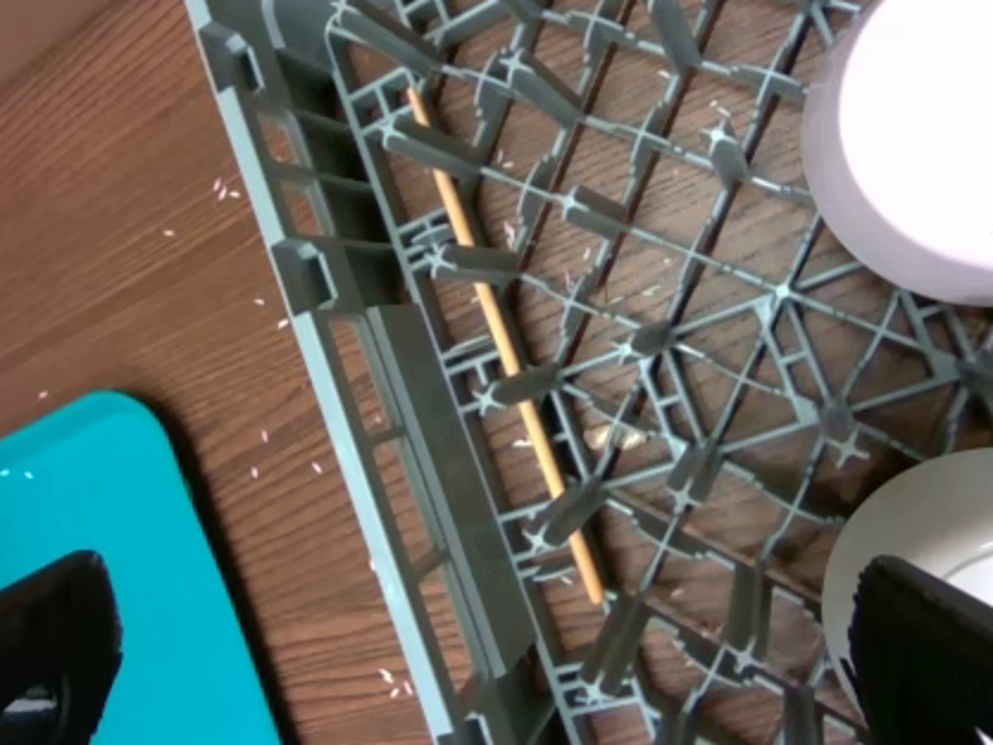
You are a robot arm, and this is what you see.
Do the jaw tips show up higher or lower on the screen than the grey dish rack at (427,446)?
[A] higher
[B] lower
B
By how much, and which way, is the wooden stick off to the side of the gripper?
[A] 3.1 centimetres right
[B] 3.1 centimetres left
B
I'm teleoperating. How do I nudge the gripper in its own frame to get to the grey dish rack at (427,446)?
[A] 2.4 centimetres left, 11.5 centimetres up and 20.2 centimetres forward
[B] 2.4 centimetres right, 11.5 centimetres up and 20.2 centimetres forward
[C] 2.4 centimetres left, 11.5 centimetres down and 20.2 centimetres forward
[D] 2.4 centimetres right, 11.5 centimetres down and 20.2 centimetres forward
C
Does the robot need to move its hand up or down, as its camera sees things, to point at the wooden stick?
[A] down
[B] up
B
